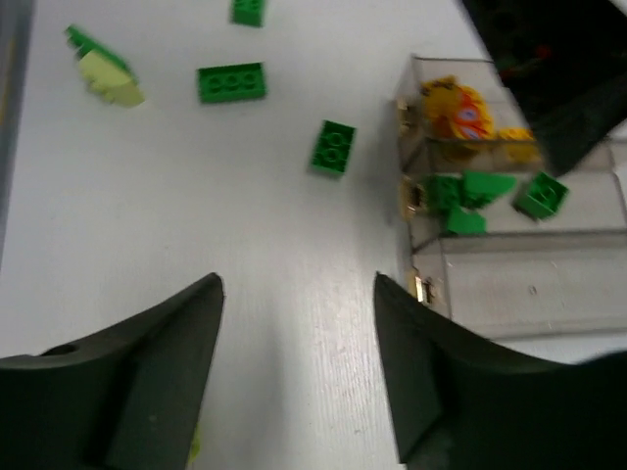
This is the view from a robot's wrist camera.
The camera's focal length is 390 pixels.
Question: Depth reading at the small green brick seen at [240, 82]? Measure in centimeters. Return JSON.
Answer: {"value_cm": 36.8}

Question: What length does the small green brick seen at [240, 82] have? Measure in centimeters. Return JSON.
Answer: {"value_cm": 6.2}

